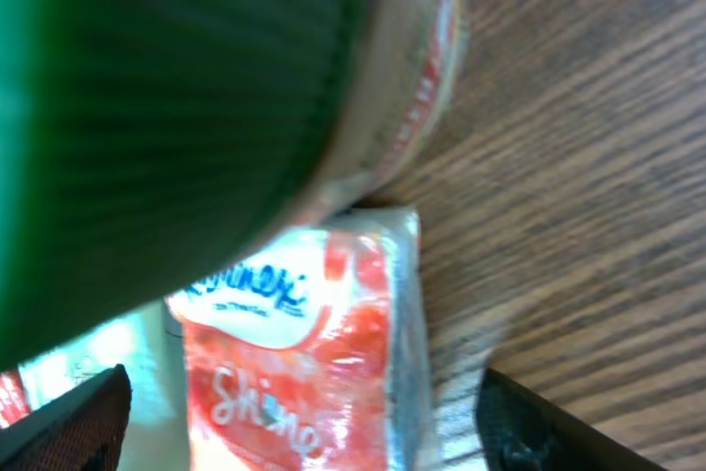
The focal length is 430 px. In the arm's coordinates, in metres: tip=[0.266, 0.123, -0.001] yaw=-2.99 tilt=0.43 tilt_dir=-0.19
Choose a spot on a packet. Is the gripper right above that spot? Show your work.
Packet: pixel (307, 360)
Where the gripper would land: (305, 389)
Gap right in the image ≈ 0.004 m
Gap up in the image ≈ 0.013 m
Image right, in the arm's axes = (cos(yaw), sin(yaw)) = (cos(-2.99), sin(-2.99)) = (-0.989, -0.151)
Image up, in the arm's axes = (-sin(yaw), cos(yaw)) = (0.151, -0.989)
Move = gap right × image right + gap up × image up = 0.004 × (-0.989, -0.151) + 0.013 × (0.151, -0.989) = (-0.002, -0.013) m
Target = tip + move = (0.266, 0.123) + (-0.002, -0.013) = (0.264, 0.110) m
Distance to move = √((-0.002)² + (-0.013)²) = 0.013 m
Lined up (within 0.02 m)? 0.013 < 0.02, so yes
